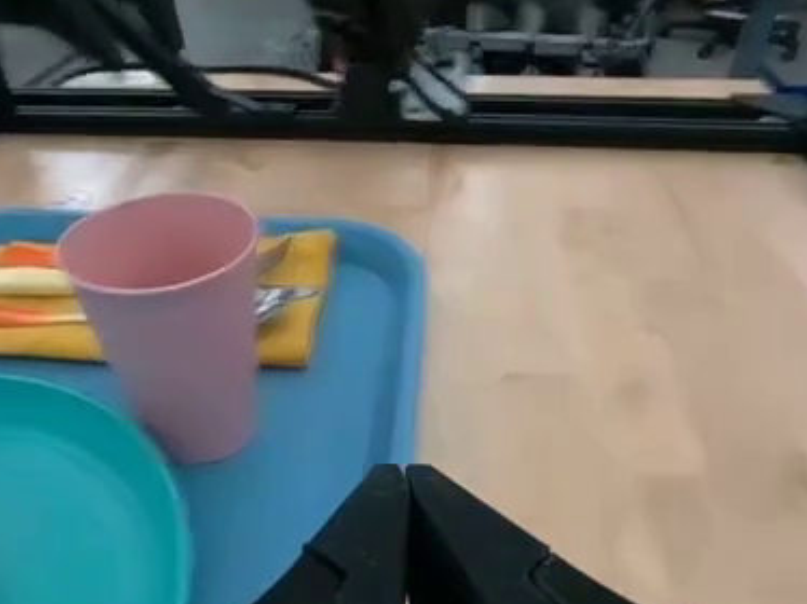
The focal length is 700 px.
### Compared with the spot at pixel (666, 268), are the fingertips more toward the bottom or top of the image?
bottom

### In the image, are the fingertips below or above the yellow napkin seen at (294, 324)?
below

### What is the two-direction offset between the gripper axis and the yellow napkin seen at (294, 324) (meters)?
0.032 m left / 0.057 m down

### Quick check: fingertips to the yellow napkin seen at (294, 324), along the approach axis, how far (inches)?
11.3 in

